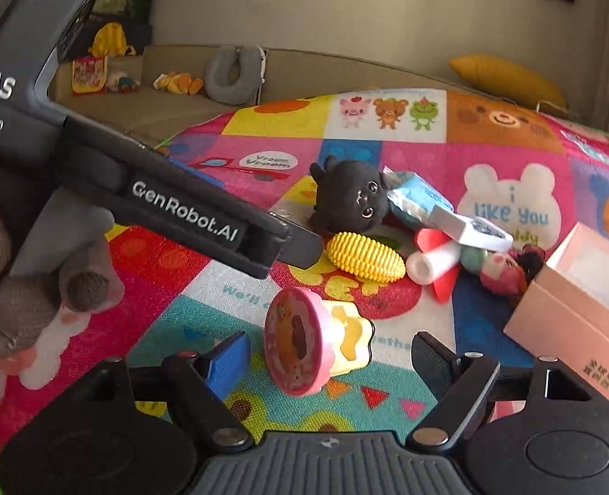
I'm trying to figure out how much farther back the spot at pixel (x=266, y=101) is than the spot at pixel (x=151, y=338). Any idea?
Answer:
119.9 cm
I'm trying to figure out how much farther back the spot at pixel (x=477, y=65) is than the spot at pixel (x=506, y=136). Any idea?
Answer:
43.3 cm
I'm trying to figure out how much farther back the spot at pixel (x=607, y=228) is than the spot at pixel (x=440, y=268). Any idea?
Answer:
5.2 cm
